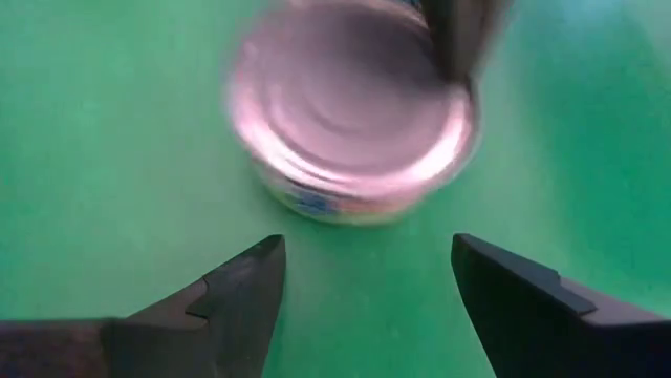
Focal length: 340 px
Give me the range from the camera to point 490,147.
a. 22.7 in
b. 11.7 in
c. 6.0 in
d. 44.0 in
c.

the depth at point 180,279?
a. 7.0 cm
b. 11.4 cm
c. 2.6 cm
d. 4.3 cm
b.

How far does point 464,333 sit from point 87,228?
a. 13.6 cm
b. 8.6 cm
a.

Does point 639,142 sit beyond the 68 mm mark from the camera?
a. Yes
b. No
a.

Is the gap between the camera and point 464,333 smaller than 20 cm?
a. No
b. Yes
b.

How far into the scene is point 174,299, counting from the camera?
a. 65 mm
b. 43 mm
a.

